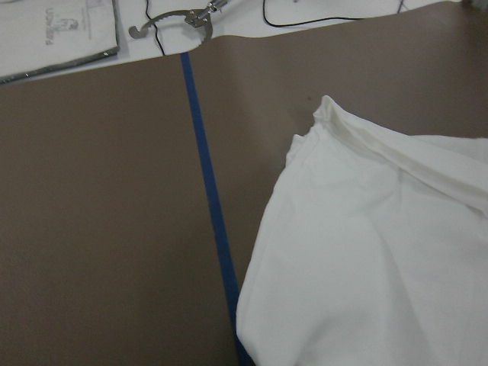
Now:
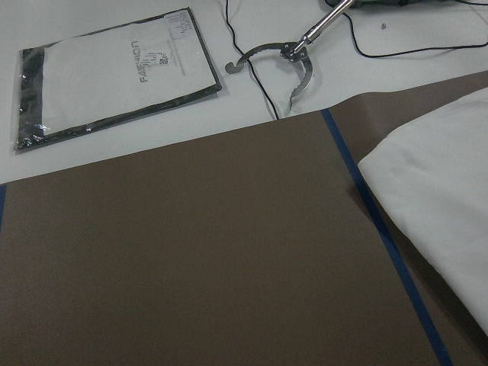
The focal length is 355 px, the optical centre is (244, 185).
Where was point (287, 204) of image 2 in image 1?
[118, 137]
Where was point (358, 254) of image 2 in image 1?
[173, 183]
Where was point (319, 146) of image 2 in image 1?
[169, 86]
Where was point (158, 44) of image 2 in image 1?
[72, 12]
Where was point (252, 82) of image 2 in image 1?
[154, 47]
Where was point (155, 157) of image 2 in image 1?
[4, 94]
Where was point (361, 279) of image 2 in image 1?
[167, 206]
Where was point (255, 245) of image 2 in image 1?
[71, 174]
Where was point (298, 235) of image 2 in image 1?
[118, 165]
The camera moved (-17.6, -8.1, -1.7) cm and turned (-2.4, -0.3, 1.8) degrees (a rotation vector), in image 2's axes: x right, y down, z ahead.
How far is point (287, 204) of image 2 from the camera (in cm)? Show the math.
Same point in image 1: (118, 137)
Lens distortion: small
Corrected for the turn = (118, 137) rotated by (2.4, 0.3, -1.8) degrees = (118, 126)
Shift in x = 118 - 287 = -169 px
Pixels from centre = 118 - 244 = -126 px
Depth = (focal length * move right - pixels from centre * move ahead) / shift = (355 * (-17.6) - (-126) * (-1.7)) / (-169) = (-6248 - 214.2) / (-169) = -6462.2 / (-169) = 38.2 cm
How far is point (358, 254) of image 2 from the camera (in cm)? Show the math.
Same point in image 1: (173, 183)
Lens distortion: small
Corrected for the turn = (173, 183) rotated by (2.4, 0.3, -1.8) degrees = (175, 170)
Shift in x = 175 - 358 = -183 px
Pixels from centre = 175 - 244 = -69 px
Depth = (focal length * move right - pixels from centre * move ahead) / shift = (355 * (-17.6) - (-69) * (-1.7)) / (-183) = (-6248 - 117.3) / (-183) = -6365.3 / (-183) = 34.8 cm
